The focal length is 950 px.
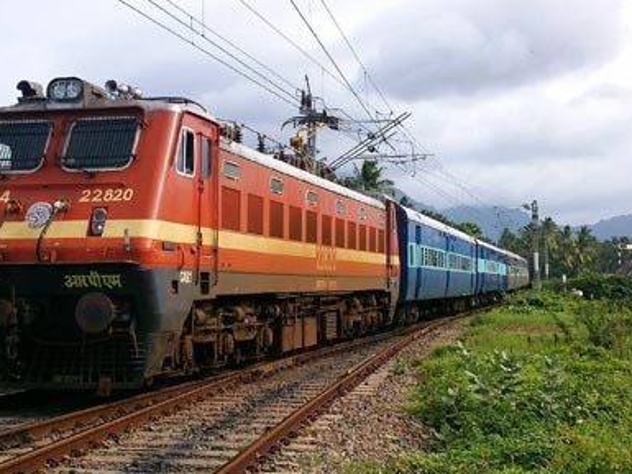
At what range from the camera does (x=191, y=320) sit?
11642 mm

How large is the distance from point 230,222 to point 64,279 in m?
3.00

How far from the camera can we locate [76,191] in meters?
10.6

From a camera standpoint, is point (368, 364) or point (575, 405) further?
point (368, 364)

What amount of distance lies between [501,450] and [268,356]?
8901mm

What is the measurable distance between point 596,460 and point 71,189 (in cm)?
663

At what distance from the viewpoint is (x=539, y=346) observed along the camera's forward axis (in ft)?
56.3

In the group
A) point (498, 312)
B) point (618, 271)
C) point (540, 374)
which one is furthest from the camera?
point (618, 271)

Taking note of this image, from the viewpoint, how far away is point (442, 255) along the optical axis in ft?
106

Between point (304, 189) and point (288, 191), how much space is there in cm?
102

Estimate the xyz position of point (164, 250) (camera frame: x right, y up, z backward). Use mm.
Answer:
(-1683, -146, -10496)

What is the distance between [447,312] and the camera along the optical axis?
37692mm

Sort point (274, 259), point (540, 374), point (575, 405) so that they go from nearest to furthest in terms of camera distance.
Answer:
1. point (575, 405)
2. point (540, 374)
3. point (274, 259)

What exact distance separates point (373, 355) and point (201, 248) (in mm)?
7080

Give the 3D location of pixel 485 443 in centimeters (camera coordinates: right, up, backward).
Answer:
(146, -179, -832)

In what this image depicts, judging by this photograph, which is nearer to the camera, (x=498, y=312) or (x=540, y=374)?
(x=540, y=374)

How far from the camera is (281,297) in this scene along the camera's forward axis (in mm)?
15303

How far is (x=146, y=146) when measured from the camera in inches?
421

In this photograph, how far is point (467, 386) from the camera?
33.9ft

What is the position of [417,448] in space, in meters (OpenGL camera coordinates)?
(0.93, -1.94, -8.79)

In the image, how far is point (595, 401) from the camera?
10.1m

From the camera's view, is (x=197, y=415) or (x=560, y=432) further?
(x=197, y=415)

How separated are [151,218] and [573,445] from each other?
5.04 m
